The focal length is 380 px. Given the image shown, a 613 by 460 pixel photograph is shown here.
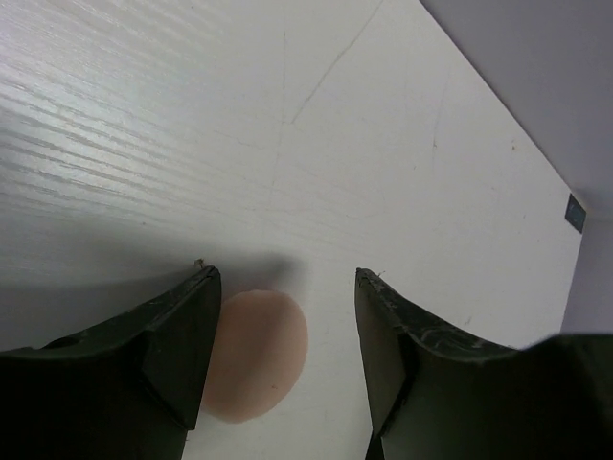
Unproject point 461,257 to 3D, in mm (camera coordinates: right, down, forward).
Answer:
(127, 19, 295)

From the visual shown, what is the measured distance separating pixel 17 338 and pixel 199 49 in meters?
0.112

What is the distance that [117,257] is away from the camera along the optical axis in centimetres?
12.7

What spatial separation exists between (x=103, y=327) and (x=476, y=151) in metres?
0.282

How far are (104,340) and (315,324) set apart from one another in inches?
5.23

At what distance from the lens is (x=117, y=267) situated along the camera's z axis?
0.128m

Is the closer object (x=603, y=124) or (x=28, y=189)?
(x=28, y=189)

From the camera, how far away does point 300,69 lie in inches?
6.50

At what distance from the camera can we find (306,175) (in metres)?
0.177

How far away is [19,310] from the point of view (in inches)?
4.37

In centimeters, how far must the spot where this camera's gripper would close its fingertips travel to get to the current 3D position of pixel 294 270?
3.2

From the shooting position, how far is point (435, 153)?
24.7cm

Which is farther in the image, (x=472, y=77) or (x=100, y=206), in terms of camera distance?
(x=472, y=77)

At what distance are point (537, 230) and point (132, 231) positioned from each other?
0.423 m

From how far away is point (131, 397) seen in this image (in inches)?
2.86

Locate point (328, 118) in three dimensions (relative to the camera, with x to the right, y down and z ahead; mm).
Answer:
(14, -55, 180)

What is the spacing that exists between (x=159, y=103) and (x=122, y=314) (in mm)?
73

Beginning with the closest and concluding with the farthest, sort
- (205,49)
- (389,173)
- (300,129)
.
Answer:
(205,49) < (300,129) < (389,173)

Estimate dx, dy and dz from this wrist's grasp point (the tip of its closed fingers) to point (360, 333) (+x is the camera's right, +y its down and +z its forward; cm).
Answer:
(2.7, 1.8, -1.9)

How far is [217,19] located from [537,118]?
0.968ft

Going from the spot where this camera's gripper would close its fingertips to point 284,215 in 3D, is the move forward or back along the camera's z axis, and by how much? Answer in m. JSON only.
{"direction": "forward", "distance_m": 0.023}

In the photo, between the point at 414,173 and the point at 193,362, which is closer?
the point at 193,362

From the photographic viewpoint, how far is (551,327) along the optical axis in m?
0.507

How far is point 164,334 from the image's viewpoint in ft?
0.293

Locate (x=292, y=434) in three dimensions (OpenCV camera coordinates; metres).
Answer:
(-0.004, 0.107, 0.199)

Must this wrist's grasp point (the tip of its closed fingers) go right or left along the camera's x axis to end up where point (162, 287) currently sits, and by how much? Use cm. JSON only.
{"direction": "left", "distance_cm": 4.6}

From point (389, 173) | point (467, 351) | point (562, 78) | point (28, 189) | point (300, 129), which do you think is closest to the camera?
point (467, 351)
